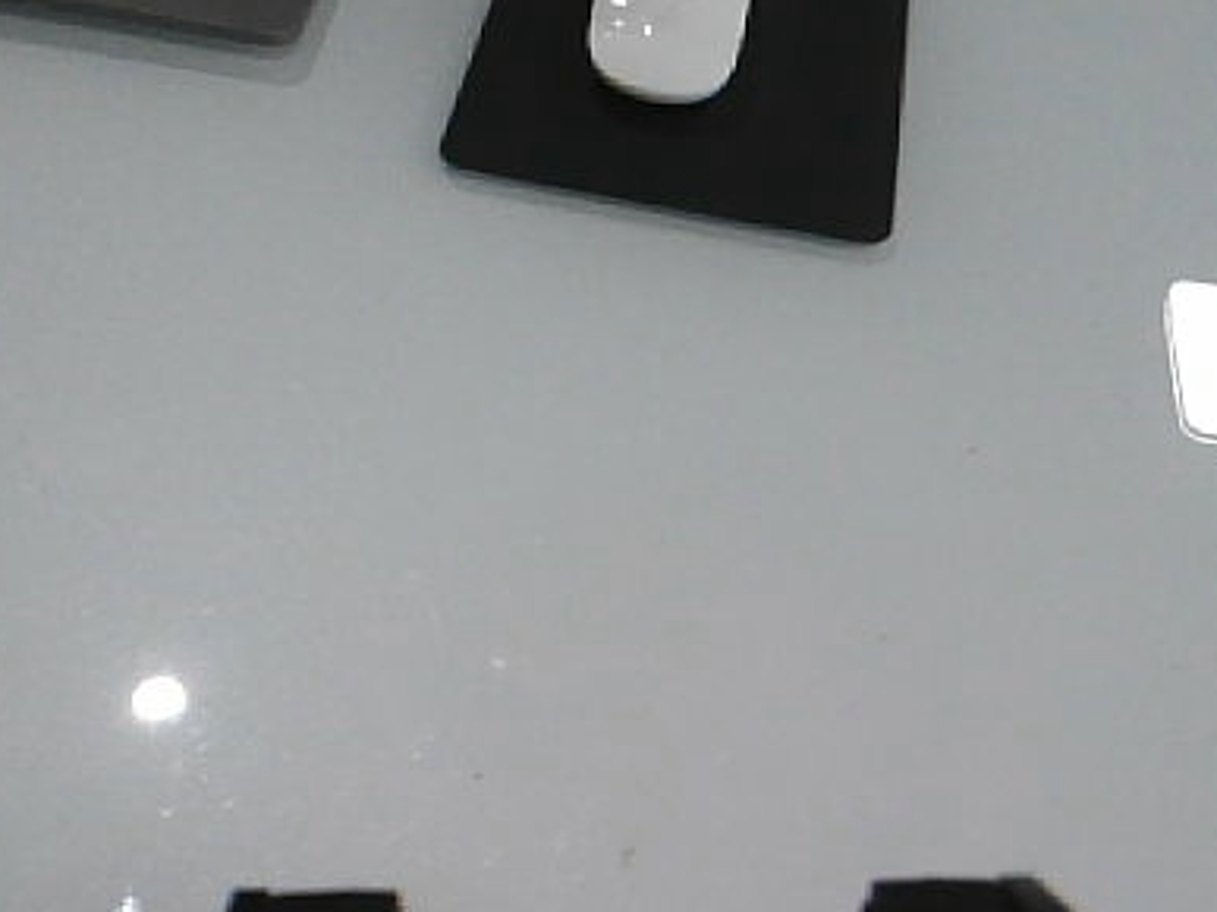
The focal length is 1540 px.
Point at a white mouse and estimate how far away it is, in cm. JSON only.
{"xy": [677, 14], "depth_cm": 58.2}
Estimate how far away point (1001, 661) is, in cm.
44.7
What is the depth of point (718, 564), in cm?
45.7
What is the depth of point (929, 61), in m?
0.62
